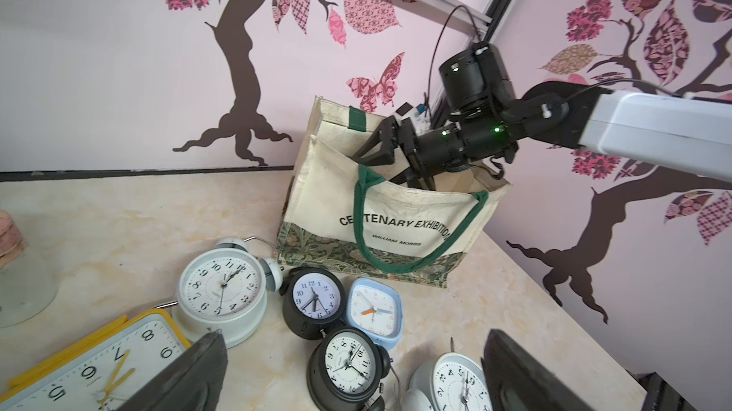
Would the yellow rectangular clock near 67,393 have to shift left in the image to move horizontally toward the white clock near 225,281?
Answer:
no
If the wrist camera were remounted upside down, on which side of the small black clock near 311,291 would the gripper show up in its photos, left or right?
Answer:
left
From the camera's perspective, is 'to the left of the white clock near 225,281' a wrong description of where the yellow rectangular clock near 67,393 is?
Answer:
no
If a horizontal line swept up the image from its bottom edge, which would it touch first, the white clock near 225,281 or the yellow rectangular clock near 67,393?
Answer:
the yellow rectangular clock
